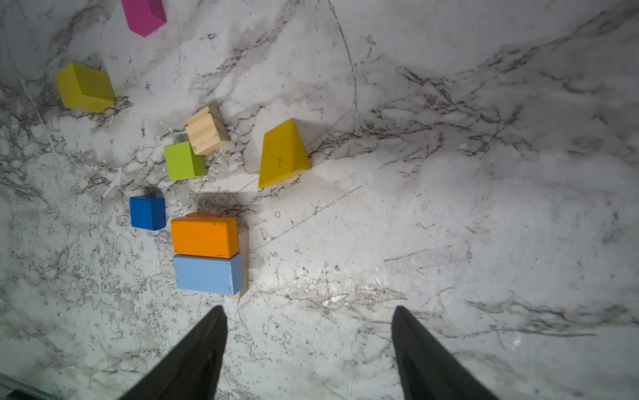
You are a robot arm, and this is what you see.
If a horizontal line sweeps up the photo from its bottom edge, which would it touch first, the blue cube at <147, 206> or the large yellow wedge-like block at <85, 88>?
the blue cube

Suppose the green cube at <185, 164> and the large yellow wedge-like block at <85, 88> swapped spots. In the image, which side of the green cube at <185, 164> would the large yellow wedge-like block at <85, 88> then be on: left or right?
right

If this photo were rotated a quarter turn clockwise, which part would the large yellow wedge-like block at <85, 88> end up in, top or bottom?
top

